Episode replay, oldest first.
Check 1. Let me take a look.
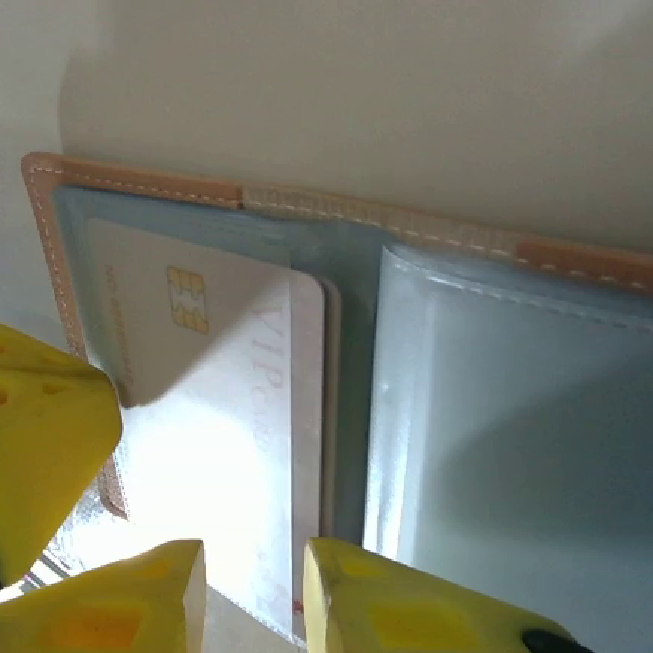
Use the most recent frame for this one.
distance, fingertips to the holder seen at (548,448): 0.047 m.
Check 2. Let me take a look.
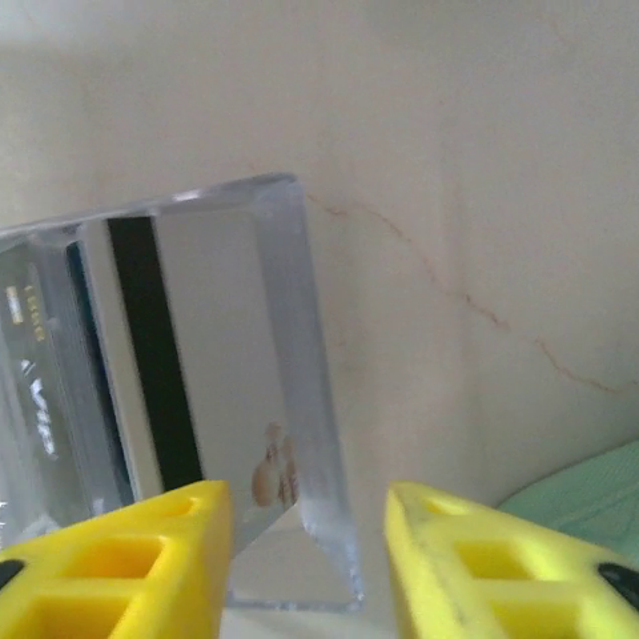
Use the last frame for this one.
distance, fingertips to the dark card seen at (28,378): 0.107 m.
